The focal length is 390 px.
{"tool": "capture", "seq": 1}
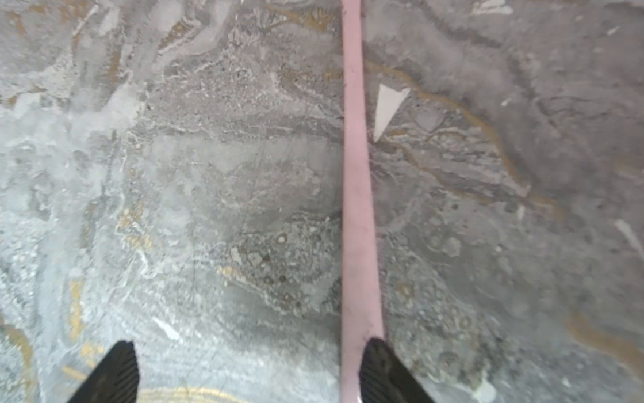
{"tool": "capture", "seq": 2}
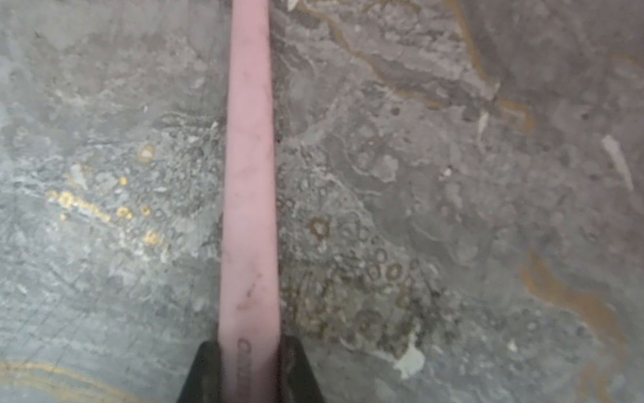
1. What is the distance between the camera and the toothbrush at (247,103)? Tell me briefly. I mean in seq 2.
That's 86 millimeters.
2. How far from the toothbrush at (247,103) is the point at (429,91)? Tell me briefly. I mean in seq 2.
I'd say 43 millimeters.
